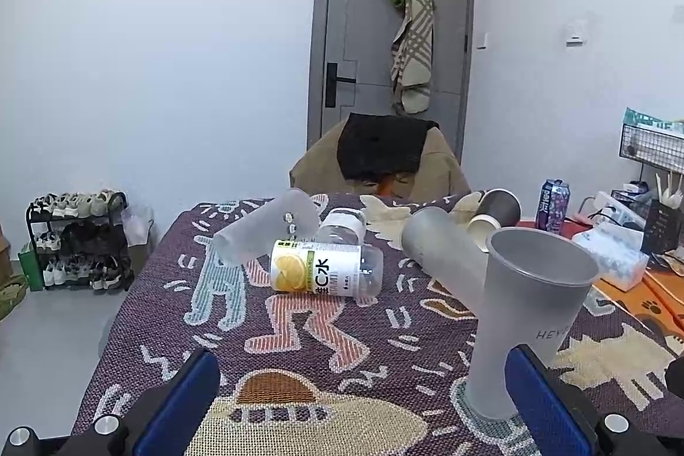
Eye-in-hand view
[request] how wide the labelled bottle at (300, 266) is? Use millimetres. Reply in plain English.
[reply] The estimated width of the labelled bottle at (300, 266) is 60 mm.
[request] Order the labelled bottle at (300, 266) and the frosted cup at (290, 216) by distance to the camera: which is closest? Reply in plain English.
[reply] Of the labelled bottle at (300, 266) and the frosted cup at (290, 216), the lower depth value goes to the labelled bottle.
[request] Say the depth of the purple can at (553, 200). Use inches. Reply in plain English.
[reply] The camera is separated from the purple can at (553, 200) by 26 in.
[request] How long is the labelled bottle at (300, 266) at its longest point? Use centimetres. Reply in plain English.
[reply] Along its longest axis, the labelled bottle at (300, 266) measures 13 cm.
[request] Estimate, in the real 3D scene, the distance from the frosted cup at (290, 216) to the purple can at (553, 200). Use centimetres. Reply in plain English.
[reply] Measured in 3D, the distance from the frosted cup at (290, 216) to the purple can at (553, 200) is 53 cm.
